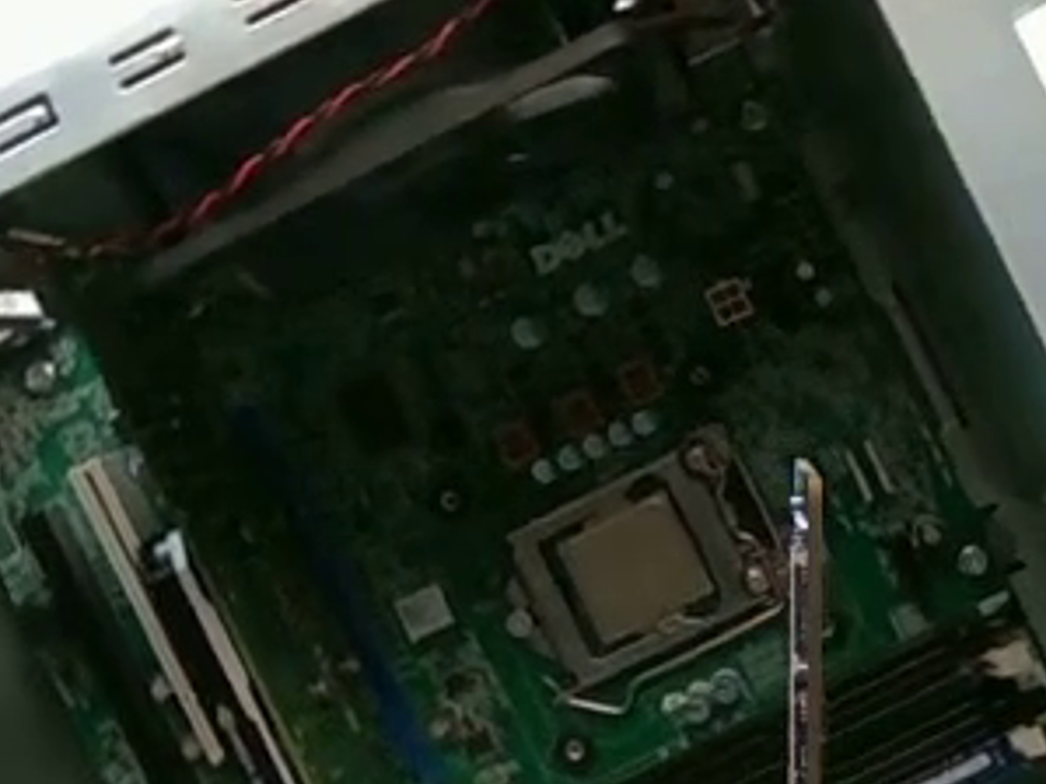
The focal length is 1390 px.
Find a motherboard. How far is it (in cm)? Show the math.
Location: (379, 516)
Edge pixels: (100, 765), (937, 426)
Size in pixels = sqrt((937 - 100)**2 + (765 - 426)**2) = 903 px
True size ~ 24.3 cm
Distance = focal length * true size / size in pixels = 1390 * 24.3 / 903 = 37.4 cm
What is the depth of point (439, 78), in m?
0.226
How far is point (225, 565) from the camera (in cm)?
30.9
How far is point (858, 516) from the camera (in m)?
0.370
